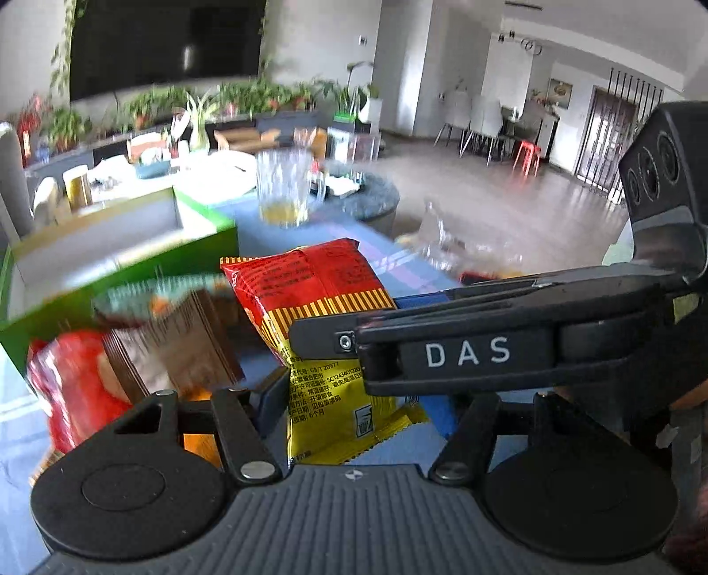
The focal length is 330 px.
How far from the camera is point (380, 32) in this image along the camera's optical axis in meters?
3.124

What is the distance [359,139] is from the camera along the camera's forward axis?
2726 millimetres

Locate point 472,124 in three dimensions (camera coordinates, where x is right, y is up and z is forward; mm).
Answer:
(1554, 2246, 3726)

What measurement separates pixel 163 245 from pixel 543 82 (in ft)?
20.729

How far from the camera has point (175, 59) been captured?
1.767 meters

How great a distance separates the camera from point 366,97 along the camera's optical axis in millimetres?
2835

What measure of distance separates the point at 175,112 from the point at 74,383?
255.8cm

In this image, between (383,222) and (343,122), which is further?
(343,122)

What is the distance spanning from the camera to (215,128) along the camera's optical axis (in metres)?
2.199

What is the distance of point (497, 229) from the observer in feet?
7.066

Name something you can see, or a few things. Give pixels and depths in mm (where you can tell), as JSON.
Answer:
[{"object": "brown packet", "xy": [177, 345], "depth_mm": 200}, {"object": "red packet", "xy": [71, 385]}, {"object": "green box", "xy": [124, 248], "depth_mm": 391}, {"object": "glass mug", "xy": [286, 186]}, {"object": "crumpled clear bag", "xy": [447, 248]}]

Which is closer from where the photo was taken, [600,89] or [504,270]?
[504,270]

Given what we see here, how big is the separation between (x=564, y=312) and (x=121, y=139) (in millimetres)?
2582

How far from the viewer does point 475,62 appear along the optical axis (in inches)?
162.90

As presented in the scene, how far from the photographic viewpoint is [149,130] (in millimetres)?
1809

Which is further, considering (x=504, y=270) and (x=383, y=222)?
(x=383, y=222)

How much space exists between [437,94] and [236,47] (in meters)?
3.081

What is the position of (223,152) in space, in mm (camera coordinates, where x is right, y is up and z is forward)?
(-536, 593, 1202)
